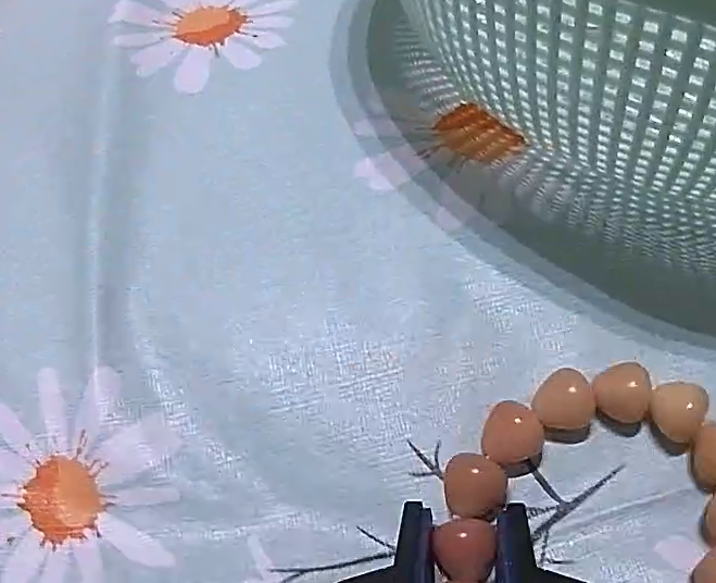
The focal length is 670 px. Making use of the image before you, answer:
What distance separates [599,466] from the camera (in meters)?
0.117

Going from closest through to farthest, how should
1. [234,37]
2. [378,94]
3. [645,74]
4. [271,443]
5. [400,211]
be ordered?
[645,74], [271,443], [400,211], [378,94], [234,37]

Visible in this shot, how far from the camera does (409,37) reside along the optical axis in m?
0.190

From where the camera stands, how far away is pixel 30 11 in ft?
0.728

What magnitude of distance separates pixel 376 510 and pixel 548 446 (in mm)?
35

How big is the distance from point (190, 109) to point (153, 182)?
0.088 ft

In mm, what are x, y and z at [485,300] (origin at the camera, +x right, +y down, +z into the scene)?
(26, 2, 138)

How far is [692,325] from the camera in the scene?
0.131m

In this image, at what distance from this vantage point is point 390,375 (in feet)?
0.430

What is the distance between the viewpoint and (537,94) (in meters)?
0.129

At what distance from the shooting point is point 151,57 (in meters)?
0.192

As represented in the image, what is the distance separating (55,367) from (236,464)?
2.02 inches

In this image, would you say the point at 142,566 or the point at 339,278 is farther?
the point at 339,278

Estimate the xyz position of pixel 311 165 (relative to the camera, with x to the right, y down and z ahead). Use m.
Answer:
(-0.012, -0.031, 0.163)

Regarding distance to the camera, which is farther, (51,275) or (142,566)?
(51,275)

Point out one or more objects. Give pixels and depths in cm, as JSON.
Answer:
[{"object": "daisy cloth", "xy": [201, 330], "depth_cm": 14.1}]

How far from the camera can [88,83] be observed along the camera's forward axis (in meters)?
0.190

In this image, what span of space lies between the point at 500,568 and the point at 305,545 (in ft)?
0.120
